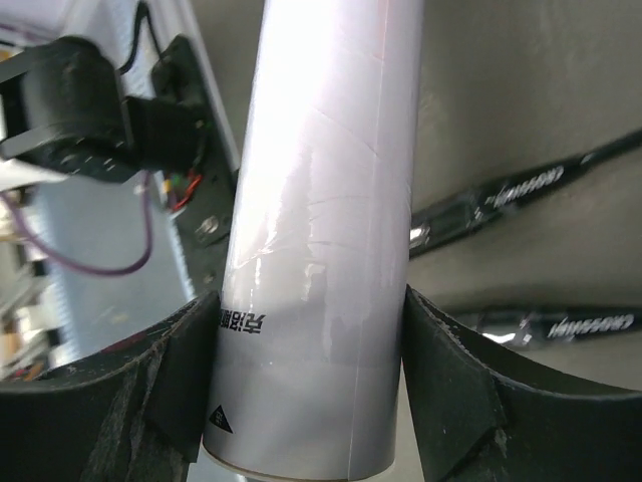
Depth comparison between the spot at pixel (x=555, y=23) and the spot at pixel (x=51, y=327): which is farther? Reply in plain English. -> The spot at pixel (x=51, y=327) is further away.
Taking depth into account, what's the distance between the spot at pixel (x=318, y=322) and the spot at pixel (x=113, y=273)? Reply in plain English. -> It's about 48.2 cm.
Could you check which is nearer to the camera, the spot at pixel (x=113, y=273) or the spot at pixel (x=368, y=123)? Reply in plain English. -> The spot at pixel (x=368, y=123) sits closer.
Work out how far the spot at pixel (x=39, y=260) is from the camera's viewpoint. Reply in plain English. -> Roughly 65.2 cm.
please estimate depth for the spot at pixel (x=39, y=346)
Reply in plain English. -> The camera is 65.5 cm from the spot at pixel (x=39, y=346).
